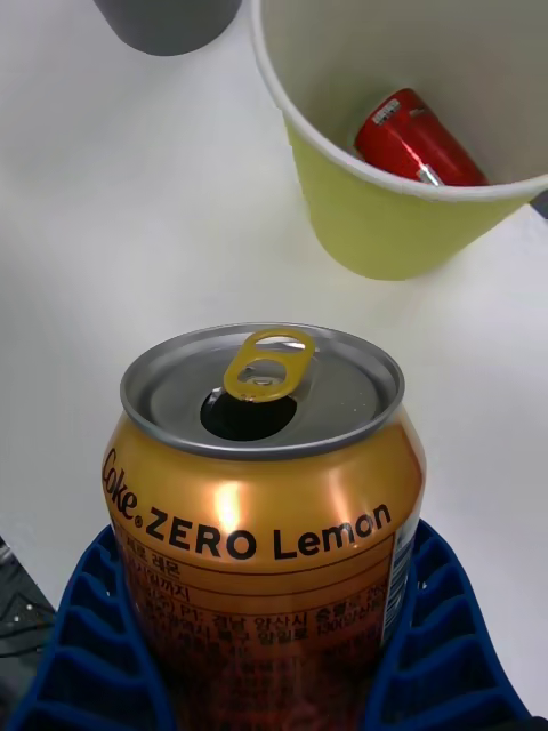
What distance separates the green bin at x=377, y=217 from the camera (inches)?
10.0 inches from the camera.
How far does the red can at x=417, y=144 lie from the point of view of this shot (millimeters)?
I'd say 369 millimeters.
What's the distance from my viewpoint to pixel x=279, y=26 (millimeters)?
249 millimeters or so.
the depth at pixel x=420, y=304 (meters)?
Roughly 0.424 meters.
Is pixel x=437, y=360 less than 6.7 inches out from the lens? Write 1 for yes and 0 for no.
0
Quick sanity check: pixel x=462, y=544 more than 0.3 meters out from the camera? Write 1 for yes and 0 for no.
1
